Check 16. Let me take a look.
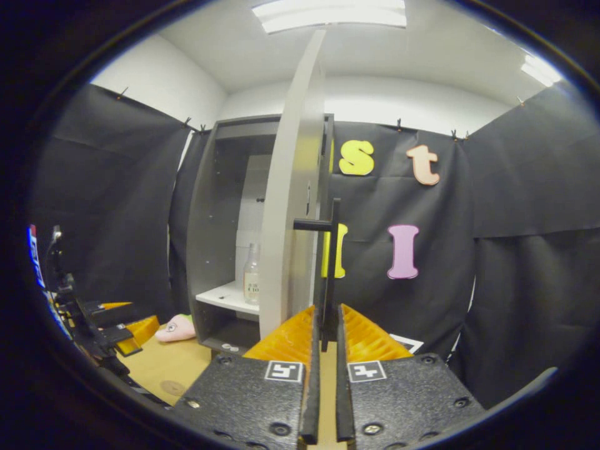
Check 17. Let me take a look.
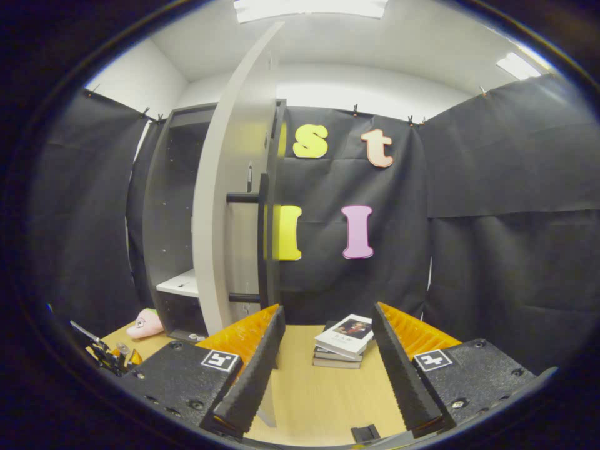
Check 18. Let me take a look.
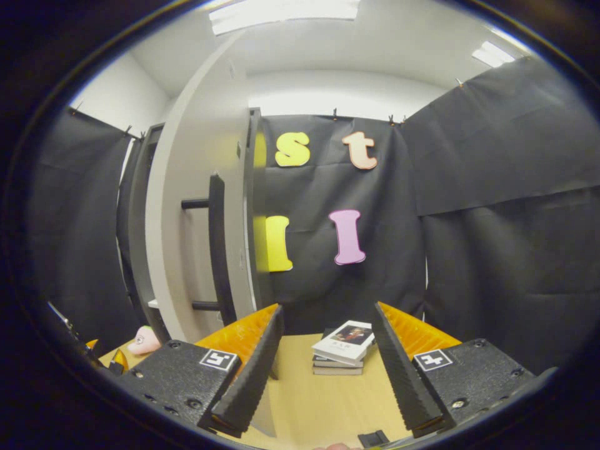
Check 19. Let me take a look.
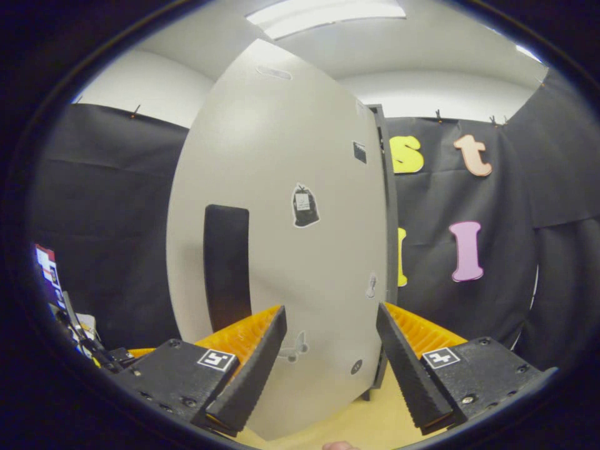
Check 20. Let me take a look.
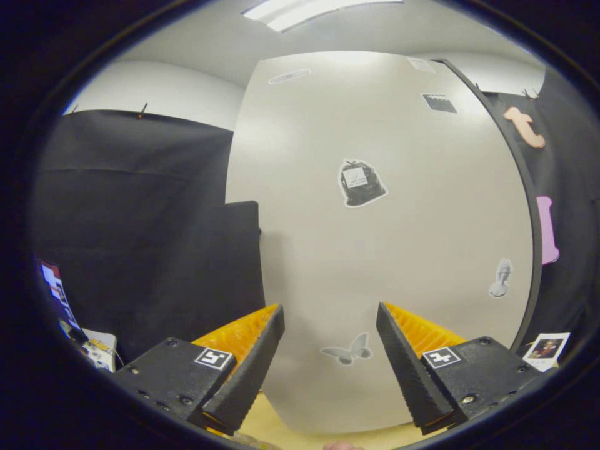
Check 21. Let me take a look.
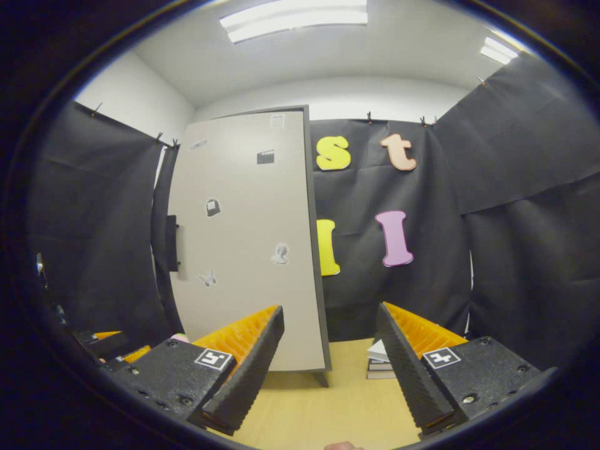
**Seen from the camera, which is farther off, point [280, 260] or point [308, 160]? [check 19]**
point [308, 160]

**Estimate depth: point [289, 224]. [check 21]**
approx. 438 millimeters

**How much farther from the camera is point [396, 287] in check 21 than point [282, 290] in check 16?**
622 millimeters

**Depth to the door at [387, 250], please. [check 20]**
approx. 166 millimeters

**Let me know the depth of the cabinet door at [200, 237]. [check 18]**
approx. 181 millimeters

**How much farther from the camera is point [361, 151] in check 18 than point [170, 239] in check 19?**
804 millimeters

